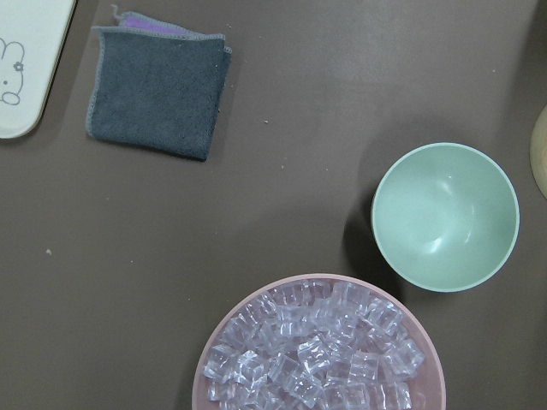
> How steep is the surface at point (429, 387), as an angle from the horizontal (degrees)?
71
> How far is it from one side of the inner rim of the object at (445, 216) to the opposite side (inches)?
5.0
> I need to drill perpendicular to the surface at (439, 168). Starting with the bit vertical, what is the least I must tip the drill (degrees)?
54
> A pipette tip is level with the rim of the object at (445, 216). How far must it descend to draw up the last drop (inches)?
1.8
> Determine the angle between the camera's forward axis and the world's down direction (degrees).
2
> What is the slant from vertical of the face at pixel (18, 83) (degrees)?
90
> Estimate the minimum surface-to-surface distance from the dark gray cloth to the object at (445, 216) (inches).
6.5
